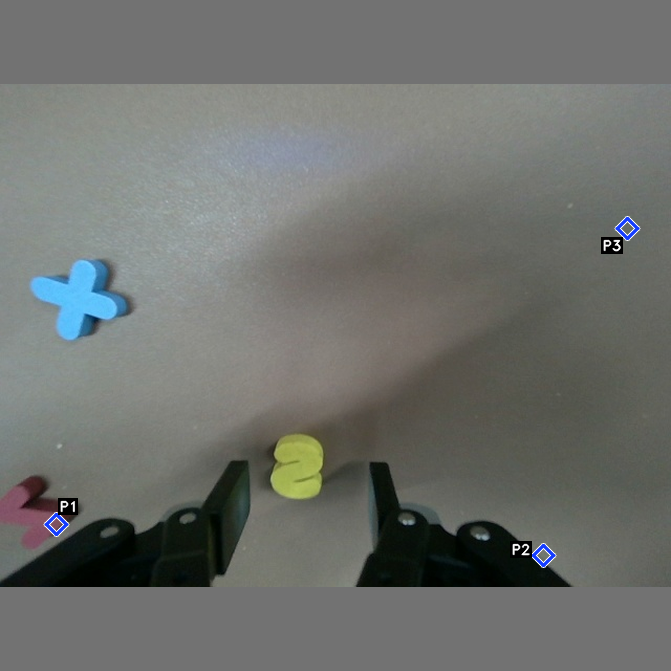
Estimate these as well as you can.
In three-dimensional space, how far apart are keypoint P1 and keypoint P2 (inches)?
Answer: 8.1
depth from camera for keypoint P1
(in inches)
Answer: 6.4
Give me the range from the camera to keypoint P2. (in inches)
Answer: 7.0
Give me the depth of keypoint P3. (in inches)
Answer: 5.8
